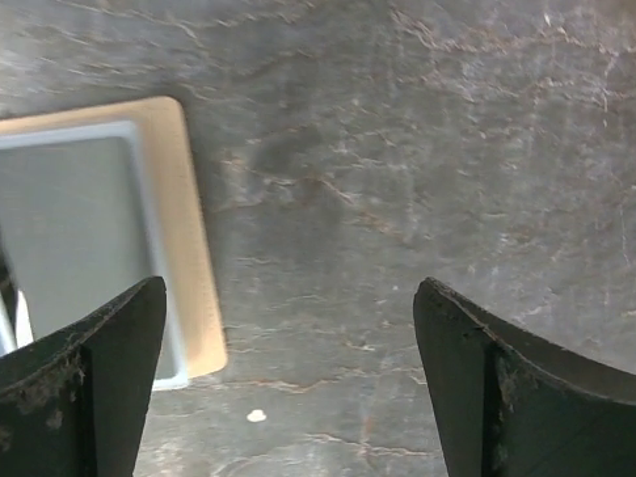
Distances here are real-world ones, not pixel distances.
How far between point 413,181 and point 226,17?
0.307 feet

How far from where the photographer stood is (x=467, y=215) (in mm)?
219

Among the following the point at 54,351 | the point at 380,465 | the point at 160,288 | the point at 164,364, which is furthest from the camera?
the point at 380,465

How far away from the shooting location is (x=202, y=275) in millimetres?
192

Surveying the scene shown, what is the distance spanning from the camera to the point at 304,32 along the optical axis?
176mm

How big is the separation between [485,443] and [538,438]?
22mm

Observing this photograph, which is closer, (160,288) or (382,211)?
(160,288)

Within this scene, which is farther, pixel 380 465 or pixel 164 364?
pixel 380 465

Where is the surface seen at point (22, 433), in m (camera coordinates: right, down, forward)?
(-0.041, 0.027, 0.070)

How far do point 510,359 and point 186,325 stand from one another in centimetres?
13.6

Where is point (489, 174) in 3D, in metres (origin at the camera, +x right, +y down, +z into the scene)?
(0.071, -0.026, 0.216)

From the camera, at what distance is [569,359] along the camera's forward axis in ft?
0.29

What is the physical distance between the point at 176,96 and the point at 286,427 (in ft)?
0.48

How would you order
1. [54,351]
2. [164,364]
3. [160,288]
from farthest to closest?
[164,364] > [160,288] > [54,351]

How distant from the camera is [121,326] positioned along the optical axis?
110mm

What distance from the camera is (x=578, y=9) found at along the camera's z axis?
20.4cm

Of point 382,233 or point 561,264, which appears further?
point 561,264

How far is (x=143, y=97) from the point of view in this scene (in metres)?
0.17

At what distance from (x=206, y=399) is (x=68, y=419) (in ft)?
0.43

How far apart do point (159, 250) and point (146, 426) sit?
0.07 m

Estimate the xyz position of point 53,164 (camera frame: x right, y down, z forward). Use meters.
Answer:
(-0.087, -0.024, 0.165)

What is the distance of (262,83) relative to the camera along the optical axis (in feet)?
0.58

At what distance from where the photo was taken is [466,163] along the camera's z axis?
0.21m
